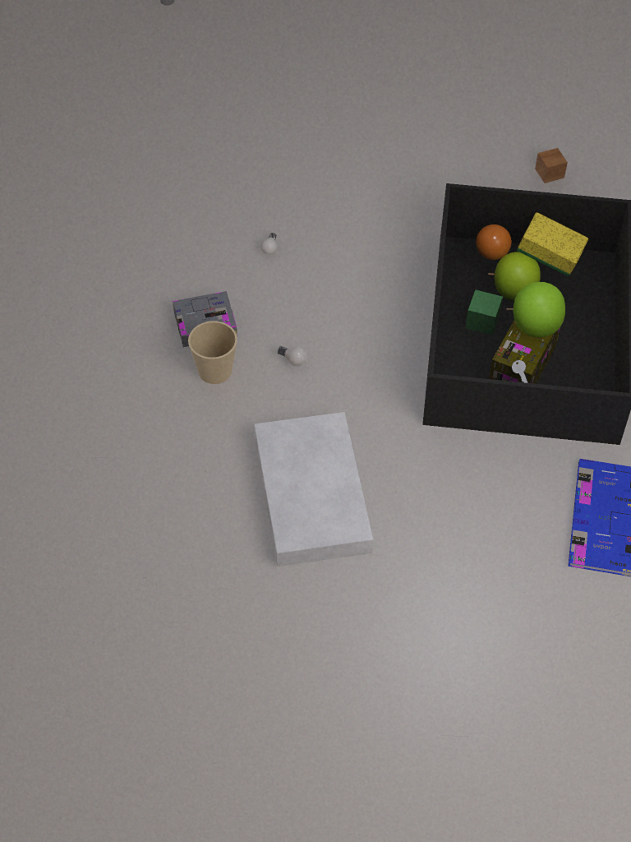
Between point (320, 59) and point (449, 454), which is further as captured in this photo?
point (320, 59)

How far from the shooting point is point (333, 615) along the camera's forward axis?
2.012 meters

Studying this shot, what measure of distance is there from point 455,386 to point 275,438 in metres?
0.277

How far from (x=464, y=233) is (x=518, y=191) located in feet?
0.432

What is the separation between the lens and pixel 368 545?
205.1cm

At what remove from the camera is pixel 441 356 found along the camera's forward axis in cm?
228.0

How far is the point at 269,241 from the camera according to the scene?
2.390m

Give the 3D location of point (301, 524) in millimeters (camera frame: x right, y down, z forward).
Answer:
(-20, 147, 2054)

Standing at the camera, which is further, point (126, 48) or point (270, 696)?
point (126, 48)

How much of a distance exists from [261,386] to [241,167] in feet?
1.588

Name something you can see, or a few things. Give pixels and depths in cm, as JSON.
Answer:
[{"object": "bulb", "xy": [293, 355], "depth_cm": 224.8}, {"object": "cup", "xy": [213, 350], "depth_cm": 226.3}]

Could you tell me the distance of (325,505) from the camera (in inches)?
81.63

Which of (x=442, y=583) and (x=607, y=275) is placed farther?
(x=607, y=275)

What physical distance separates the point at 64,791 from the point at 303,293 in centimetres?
90.2

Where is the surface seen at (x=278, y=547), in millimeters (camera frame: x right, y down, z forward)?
(-52, 178, 2032)

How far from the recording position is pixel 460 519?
82.91 inches

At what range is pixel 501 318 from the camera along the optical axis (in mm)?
2327

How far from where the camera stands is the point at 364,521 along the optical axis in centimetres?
205.7
